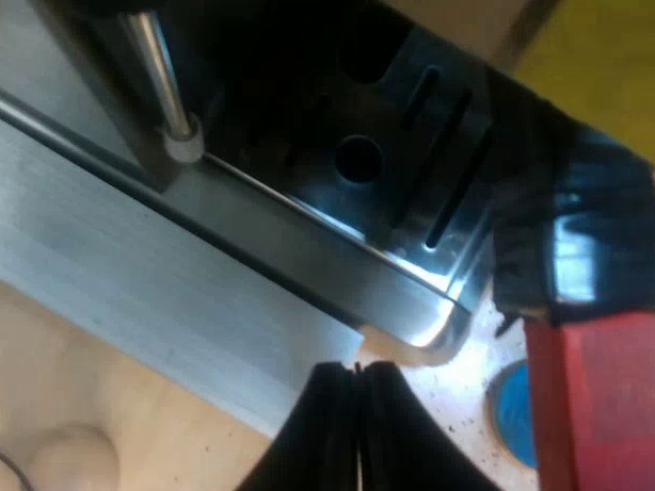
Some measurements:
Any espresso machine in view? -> Yes.
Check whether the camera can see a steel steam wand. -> Yes.
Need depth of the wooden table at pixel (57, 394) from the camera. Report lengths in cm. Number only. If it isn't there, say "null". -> 27.8
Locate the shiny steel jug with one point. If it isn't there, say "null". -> null
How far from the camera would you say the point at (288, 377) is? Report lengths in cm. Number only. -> 23.8
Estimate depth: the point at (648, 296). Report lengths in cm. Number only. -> 12.4
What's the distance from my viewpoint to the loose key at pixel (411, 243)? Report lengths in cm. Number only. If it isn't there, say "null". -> null
